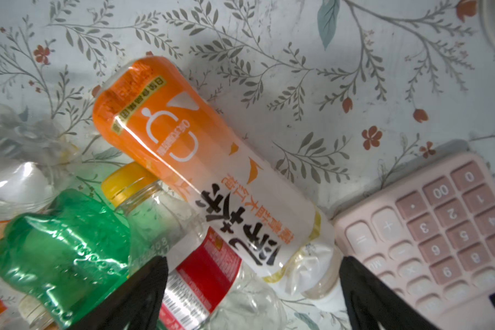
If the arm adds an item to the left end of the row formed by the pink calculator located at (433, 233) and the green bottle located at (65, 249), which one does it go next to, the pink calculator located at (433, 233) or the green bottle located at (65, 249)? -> The green bottle
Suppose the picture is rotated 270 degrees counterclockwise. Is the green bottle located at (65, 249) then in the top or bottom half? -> Top
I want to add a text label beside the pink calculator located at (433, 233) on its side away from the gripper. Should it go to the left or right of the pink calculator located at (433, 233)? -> Right
